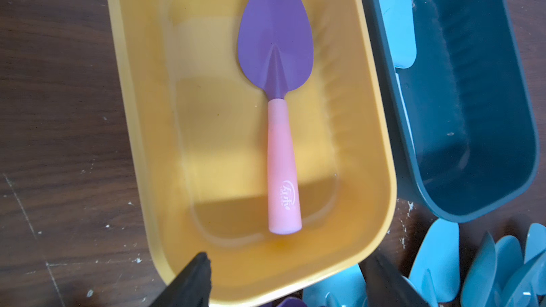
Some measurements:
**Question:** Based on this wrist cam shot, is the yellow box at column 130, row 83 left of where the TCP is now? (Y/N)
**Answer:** Y

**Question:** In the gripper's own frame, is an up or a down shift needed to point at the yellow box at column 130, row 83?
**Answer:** It's up.

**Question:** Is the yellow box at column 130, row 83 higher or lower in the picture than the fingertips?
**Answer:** In the picture, the yellow box at column 130, row 83 appears higher than the fingertips.

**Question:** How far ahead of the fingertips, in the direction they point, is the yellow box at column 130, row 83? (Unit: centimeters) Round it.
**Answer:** 6 cm or so.

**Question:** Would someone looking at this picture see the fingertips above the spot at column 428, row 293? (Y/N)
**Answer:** Y.

